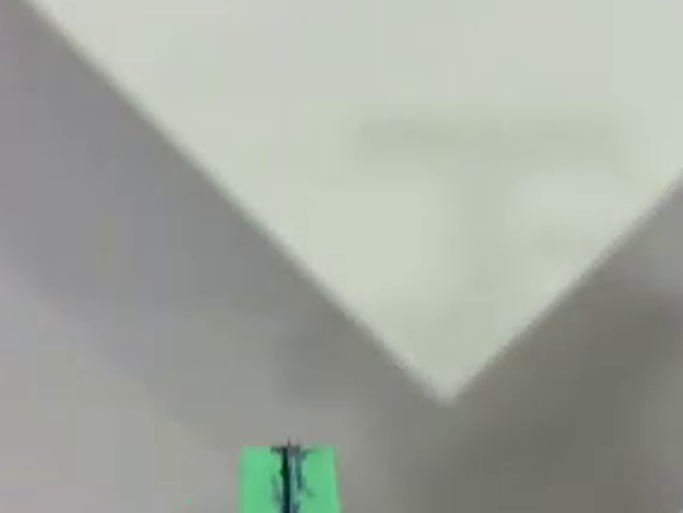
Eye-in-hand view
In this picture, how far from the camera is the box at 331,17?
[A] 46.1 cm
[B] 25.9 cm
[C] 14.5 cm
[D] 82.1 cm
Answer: B
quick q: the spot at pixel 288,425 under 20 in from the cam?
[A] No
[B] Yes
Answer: B
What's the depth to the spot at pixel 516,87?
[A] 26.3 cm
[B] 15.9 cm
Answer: A
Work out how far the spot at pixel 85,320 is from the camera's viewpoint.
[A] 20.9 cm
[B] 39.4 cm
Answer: B
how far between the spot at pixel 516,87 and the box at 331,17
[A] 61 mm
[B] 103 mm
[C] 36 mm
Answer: A
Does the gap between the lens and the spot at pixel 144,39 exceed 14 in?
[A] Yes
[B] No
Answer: B
